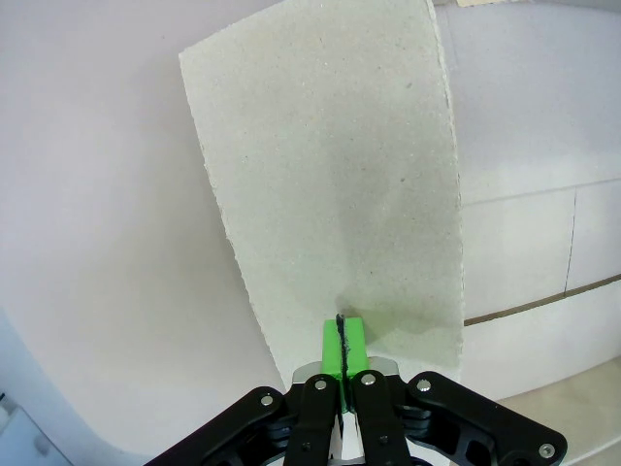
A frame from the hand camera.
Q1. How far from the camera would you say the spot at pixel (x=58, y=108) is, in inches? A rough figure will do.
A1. 8 in.

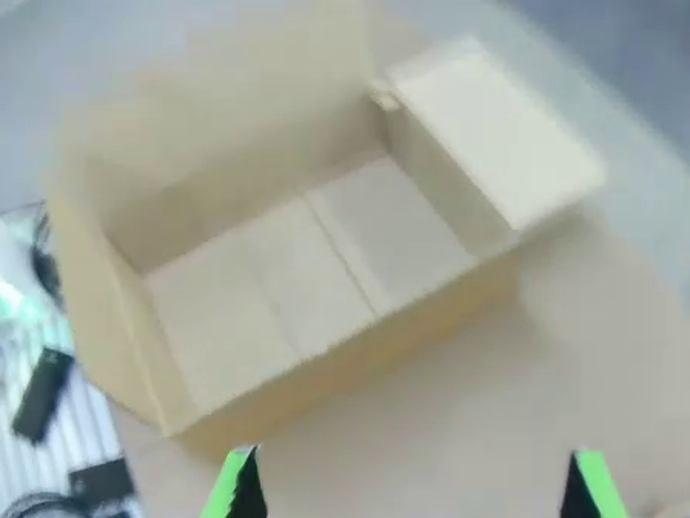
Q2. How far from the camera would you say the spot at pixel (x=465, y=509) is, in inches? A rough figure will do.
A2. 18 in.

